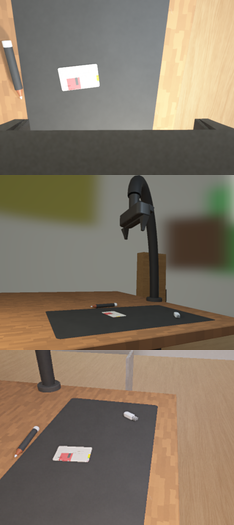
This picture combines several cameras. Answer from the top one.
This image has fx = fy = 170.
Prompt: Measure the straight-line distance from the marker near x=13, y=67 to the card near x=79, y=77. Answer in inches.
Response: Around 5.3 in, point to point.

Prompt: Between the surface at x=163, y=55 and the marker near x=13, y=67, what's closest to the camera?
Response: The marker near x=13, y=67 is closer to the camera.

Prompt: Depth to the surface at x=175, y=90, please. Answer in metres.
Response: 0.438 m.

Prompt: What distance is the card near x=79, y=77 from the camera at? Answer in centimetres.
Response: Approximately 39.1 cm.

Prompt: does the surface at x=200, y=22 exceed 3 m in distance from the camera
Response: No

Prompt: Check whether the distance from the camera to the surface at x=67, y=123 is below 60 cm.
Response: Yes

